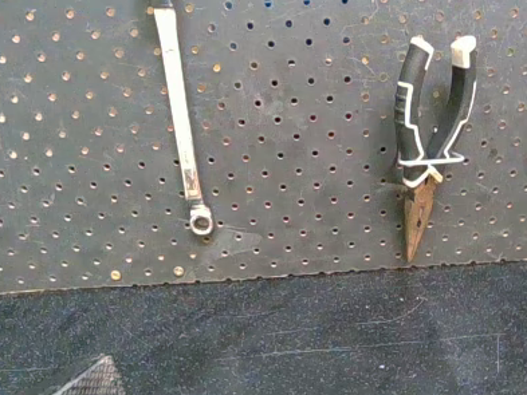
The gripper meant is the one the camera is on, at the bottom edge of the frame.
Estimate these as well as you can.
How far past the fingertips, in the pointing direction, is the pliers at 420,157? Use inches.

~8.9 in

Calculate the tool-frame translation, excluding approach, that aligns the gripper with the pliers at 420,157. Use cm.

5.8 cm to the right, then 2.4 cm down

